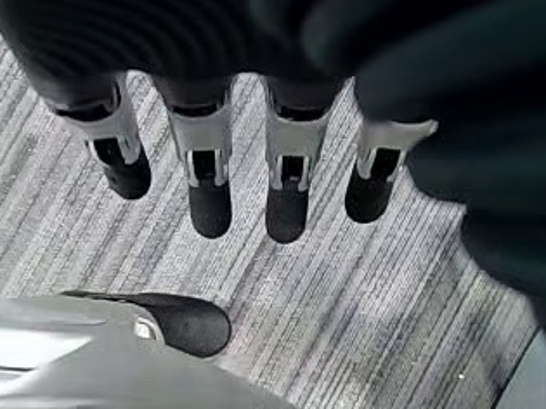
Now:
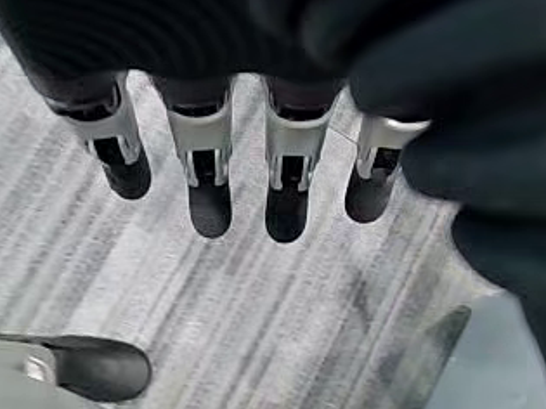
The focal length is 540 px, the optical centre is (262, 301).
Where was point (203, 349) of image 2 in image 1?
[283, 306]
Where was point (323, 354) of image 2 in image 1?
[407, 311]
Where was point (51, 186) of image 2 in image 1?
hidden
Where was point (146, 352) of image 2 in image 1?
[225, 310]
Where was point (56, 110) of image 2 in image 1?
on the gripper
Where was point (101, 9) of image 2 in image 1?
on the gripper
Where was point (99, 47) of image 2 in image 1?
on the gripper
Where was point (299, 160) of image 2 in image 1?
on the gripper
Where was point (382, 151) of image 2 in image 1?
on the gripper
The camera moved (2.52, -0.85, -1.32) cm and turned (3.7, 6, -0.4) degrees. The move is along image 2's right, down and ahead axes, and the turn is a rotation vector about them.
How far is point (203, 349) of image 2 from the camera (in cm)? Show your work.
Same point in image 1: (283, 306)
Lens distortion: small
Without the rotation = (283, 306) rotated by (-3.7, -6, 0.4) degrees = (226, 341)
Disparity in x = 226 - 203 = 23 px
Pixels from centre = 226 - 262 = -36 px
Depth = (focal length · move right - pixels from centre · move ahead) / disparity = (540 · 2.52 - (-36) · (-1.32)) / 23 = (1360.8 - 47.52) / 23 = 1313.28 / 23 = 57.1 cm
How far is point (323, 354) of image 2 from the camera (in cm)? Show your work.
Same point in image 1: (407, 311)
Lens distortion: small
Without the rotation = (407, 311) rotated by (-3.7, -6, 0.4) degrees = (348, 346)
Disparity in x = 348 - 323 = 25 px
Pixels from centre = 348 - 262 = 86 px
Depth = (focal length · move right - pixels from centre · move ahead) / disparity = (540 · 2.52 - 86 · (-1.32)) / 25 = (1360.8 - (-113.52)) / 25 = 1474.32 / 25 = 59.0 cm
